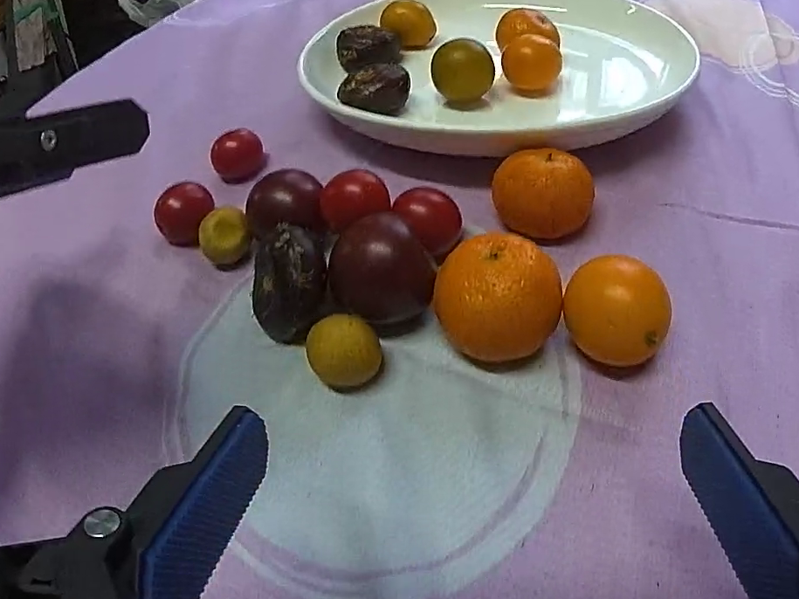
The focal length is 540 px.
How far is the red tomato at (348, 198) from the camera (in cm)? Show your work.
True size ~ 2.8 cm
Edges: (321, 211), (383, 182)
Size in pixels = sqrt((383 - 321)**2 + (211 - 182)**2) = 68 px
Distance = focal length * true size / size in pixels = 540 * 2.8 / 68 = 22.2 cm
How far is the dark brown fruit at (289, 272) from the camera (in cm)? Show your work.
True size ~ 4.4 cm
Edges: (285, 343), (293, 225)
Size in pixels = sqrt((293 - 285)**2 + (343 - 225)**2) = 118 px
Distance = focal length * true size / size in pixels = 540 * 4.4 / 118 = 20.1 cm
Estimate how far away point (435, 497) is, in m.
0.156
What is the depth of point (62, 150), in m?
0.118
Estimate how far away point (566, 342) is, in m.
0.196
